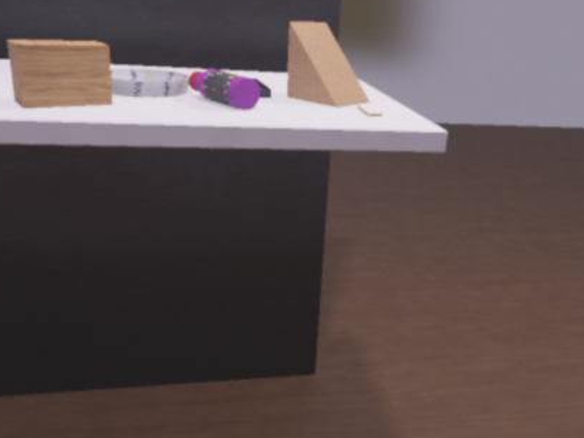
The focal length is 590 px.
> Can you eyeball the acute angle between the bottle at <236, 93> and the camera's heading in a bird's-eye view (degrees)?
about 41°
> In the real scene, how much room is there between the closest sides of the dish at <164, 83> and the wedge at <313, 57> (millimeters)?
about 149 millimetres
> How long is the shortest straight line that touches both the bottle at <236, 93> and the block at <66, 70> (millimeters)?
about 122 millimetres
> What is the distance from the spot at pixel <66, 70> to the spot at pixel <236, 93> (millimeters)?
about 210 millimetres
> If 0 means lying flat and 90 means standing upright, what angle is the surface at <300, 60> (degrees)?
about 89°
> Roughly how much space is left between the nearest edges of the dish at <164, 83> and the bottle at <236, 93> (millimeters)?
about 8 millimetres
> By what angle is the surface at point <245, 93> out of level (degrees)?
about 90°
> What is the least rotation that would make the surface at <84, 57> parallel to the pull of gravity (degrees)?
about 0°
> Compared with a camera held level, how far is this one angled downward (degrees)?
about 21°
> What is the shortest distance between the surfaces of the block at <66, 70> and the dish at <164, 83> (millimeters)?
about 27 millimetres
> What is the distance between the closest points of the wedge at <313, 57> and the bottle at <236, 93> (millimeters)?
about 105 millimetres
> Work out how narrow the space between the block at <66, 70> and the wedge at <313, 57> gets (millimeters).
about 273 millimetres
